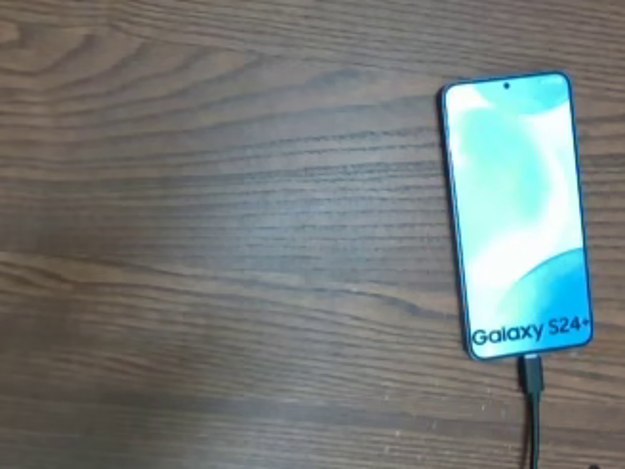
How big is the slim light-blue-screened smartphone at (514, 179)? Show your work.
Physical size ≈ 15.5 cm
Edge pixels: (504, 79), (532, 352)
Size in pixels = √((532 − 504)² + (352 − 79)²) = 274 px
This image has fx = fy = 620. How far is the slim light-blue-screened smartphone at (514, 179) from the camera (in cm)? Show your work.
Depth = focal length × physical size / size in pixels = 620 × 15.5 / 274 = 35.1 cm
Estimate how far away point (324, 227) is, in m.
0.349
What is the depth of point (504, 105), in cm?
34.3
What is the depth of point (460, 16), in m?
0.348
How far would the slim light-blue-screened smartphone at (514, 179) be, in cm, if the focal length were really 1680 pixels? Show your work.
Depth = focal length × physical size / size in pixels = 1680 × 15.5 / 274 = 95.0 cm
